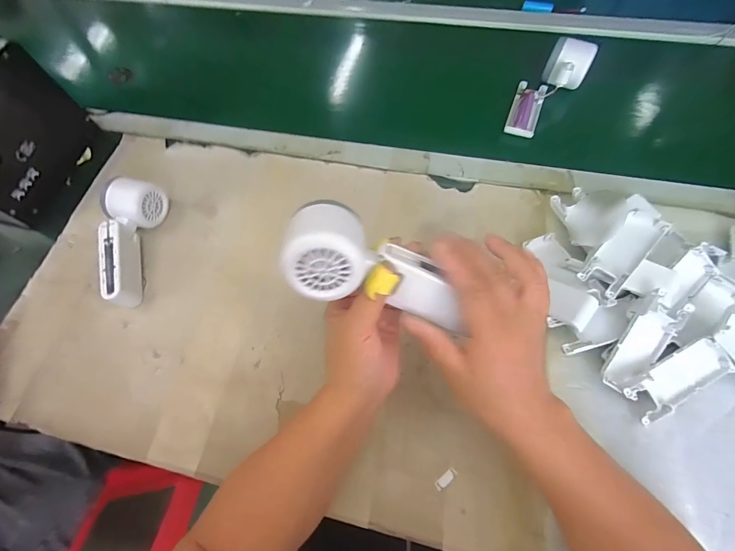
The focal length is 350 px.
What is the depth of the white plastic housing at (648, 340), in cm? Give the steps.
Opposite edges: (665, 293), (606, 384)
Physical span: about 10.5 cm
Apparent span = sqrt((665 - 606)^2 + (384 - 293)^2) = 108 px
Distance from the camera = focal length * physical span / apparent span = 350 * 10.5 / 108 = 34.0 cm
